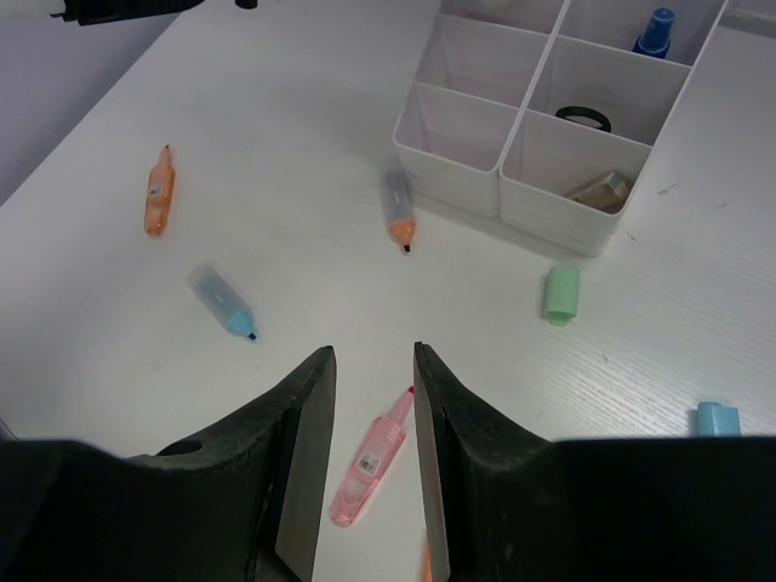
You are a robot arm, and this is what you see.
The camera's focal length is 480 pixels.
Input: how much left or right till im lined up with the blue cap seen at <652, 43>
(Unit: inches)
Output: Maybe 7.3 in right.
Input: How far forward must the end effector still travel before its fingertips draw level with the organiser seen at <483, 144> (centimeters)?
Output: It's 28.0 cm.
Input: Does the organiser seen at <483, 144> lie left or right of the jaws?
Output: Right!
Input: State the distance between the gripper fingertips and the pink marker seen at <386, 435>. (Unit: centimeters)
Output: Looks like 23.6 cm.
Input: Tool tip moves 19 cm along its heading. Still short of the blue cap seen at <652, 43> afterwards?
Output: yep
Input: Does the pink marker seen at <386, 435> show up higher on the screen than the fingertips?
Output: Nope.
